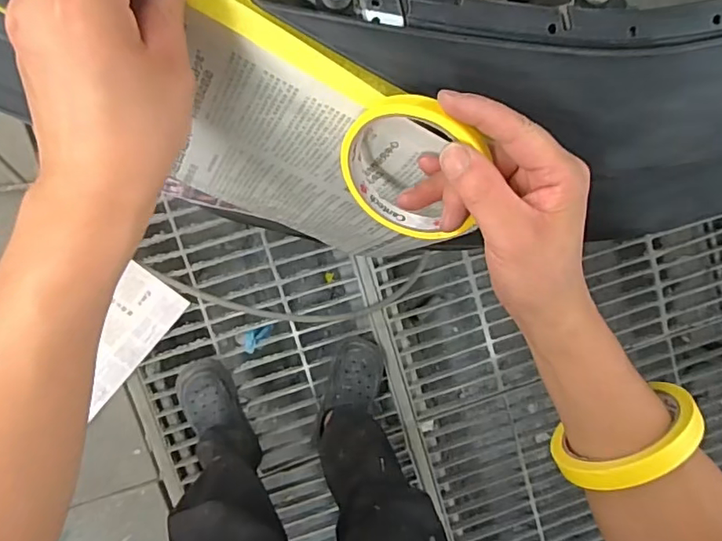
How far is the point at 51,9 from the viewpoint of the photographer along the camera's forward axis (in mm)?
216

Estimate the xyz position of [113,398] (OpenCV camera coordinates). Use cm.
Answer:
(-53.7, 27.9, 117.8)

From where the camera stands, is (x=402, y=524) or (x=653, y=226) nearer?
(x=653, y=226)

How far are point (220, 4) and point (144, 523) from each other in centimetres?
125.7

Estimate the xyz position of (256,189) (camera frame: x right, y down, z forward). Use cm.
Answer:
(-8.5, -6.6, 43.7)

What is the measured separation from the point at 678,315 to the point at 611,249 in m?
0.276

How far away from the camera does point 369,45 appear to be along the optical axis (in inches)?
11.65

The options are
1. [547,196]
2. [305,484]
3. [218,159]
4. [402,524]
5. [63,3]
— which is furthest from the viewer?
[305,484]

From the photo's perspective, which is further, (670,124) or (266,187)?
(266,187)

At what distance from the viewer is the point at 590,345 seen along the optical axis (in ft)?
1.051

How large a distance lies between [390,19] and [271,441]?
1.376 meters

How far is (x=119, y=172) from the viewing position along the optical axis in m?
0.245

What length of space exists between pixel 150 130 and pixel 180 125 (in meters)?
0.023

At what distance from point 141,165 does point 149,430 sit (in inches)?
43.54

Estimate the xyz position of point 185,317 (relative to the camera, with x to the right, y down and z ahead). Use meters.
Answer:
(-0.385, 0.104, 1.189)

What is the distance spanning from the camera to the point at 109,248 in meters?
0.248

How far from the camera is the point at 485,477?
4.930 feet

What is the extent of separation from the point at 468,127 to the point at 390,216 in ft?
0.263

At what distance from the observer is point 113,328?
1.166 meters

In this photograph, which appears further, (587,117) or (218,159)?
(218,159)

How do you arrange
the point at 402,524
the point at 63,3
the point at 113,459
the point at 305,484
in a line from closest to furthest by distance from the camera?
the point at 63,3 < the point at 402,524 < the point at 113,459 < the point at 305,484

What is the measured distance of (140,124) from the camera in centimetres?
24.4

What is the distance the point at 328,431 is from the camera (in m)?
1.163
